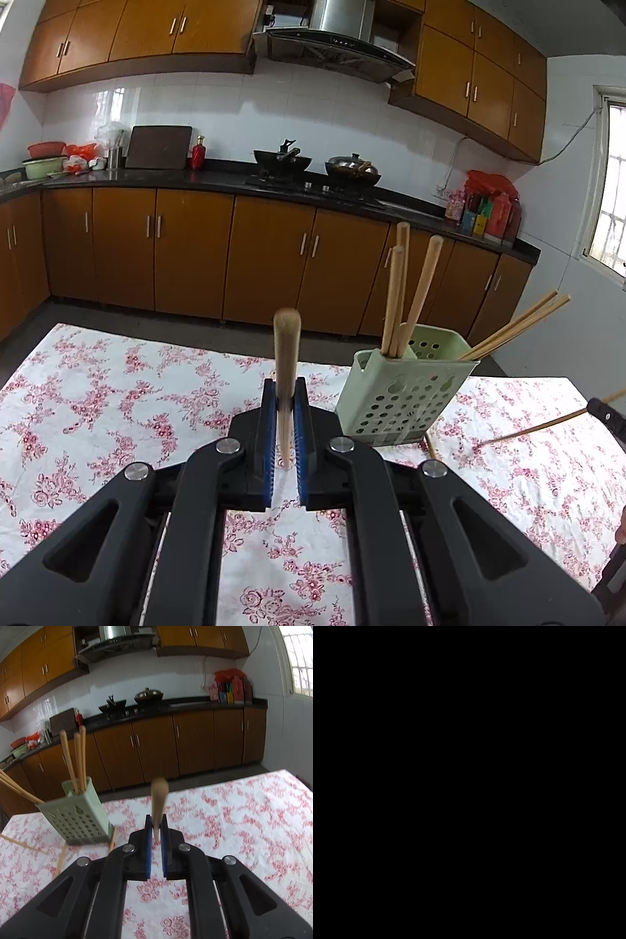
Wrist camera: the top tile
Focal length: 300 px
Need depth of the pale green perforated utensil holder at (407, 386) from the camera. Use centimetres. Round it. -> 28
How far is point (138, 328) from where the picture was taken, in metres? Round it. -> 1.37
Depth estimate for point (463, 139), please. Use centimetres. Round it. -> 171
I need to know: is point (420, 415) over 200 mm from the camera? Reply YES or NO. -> YES
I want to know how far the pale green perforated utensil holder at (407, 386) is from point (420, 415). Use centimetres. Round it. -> 7
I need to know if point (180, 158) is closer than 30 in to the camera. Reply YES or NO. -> NO
